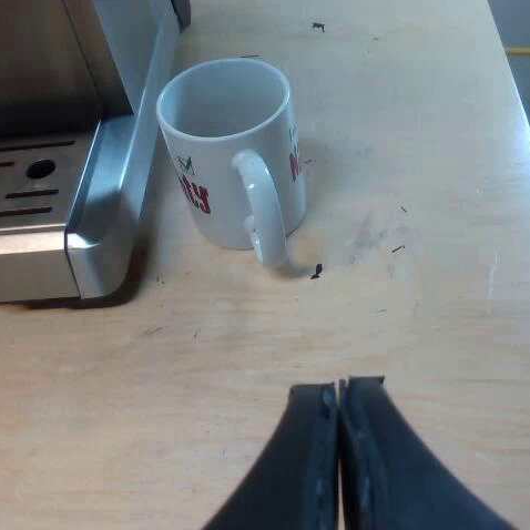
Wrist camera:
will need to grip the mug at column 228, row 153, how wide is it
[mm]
77
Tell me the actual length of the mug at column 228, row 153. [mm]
123
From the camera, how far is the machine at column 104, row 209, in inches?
16.5
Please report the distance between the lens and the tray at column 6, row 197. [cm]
42.7
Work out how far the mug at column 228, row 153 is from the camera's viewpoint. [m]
0.391
